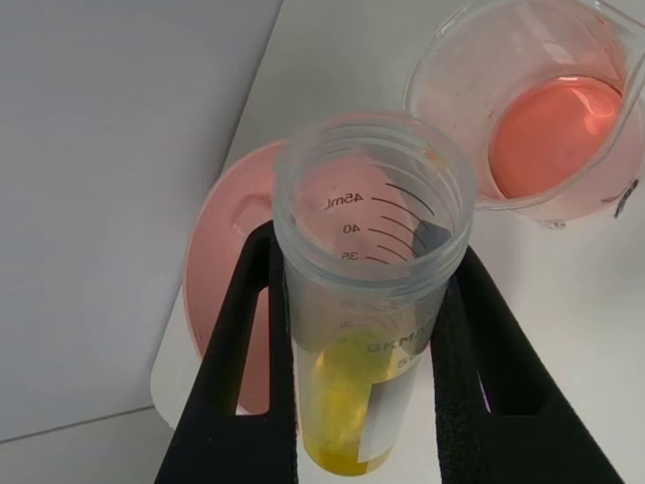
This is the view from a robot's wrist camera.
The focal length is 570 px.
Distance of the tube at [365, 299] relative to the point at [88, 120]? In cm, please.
27.2 centimeters

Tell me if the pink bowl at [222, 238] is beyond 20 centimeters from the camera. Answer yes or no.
Yes

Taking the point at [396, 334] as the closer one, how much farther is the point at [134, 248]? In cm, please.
27.8 centimeters

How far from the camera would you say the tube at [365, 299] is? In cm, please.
9.9 centimeters

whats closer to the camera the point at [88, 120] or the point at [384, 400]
The point at [384, 400]

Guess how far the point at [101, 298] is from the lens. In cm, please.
38.1 centimeters

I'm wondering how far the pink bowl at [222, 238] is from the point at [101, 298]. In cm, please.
10.8 centimeters

